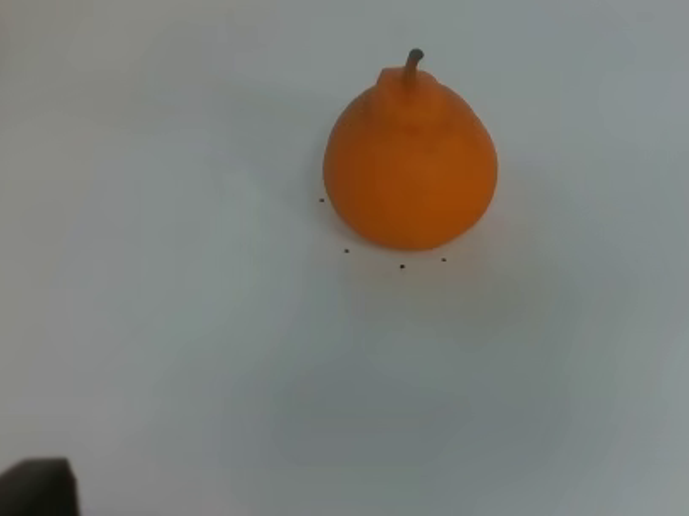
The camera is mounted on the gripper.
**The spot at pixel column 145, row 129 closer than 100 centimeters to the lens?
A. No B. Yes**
B

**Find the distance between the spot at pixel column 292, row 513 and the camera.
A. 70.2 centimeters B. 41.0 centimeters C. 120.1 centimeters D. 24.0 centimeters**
B

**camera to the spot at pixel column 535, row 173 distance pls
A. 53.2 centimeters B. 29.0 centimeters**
A

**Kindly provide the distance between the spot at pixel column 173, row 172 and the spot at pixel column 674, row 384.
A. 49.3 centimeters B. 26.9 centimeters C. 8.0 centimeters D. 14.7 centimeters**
B

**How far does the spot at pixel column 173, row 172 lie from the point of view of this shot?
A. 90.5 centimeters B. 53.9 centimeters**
B

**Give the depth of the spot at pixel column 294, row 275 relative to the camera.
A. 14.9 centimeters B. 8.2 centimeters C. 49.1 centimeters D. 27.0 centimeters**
C

